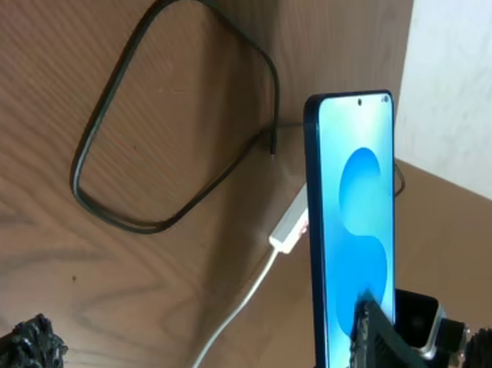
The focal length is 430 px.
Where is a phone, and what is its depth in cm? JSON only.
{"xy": [348, 118], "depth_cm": 20.2}
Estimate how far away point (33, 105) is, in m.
0.209
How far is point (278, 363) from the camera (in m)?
0.978
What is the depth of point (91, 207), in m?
0.272
